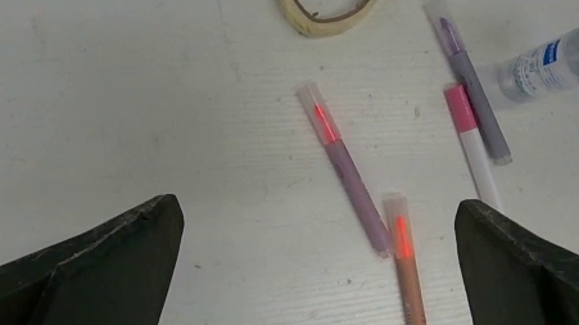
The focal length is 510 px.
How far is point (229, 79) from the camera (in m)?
0.317
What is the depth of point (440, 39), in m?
0.340
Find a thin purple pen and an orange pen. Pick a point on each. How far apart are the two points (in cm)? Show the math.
Thin purple pen: at (313, 103), depth ≈ 32.1 cm
Orange pen: at (393, 204), depth ≈ 32.8 cm
Offset across the image ≈ 8.3 cm
Depth offset = 32.8 − 32.1 = 0.7 cm
Distance = √(offset across the image² + depth offset²) = √(8.3² + 0.7²) = 8.3 cm
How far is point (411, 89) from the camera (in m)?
0.335
